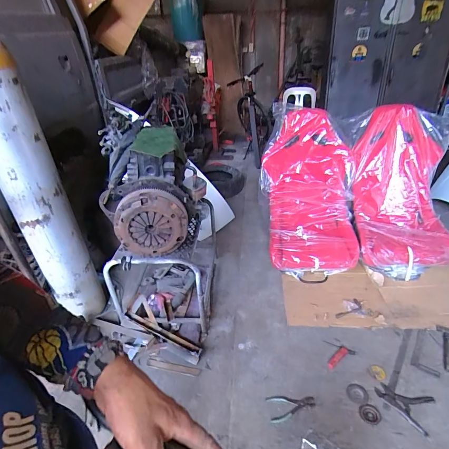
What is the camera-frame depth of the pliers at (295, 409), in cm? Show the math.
Opposite edges: (265, 398), (316, 404)
Physical span across the line of sight ≈ 21.2 cm
Span in pixels = √((316 - 265)² + (404 - 398)²) = 51 px
Focal length ≈ 300 px
Depth = focal length × physical span / span in pixels = 300 × 21.2 / 51 = 124.7 cm
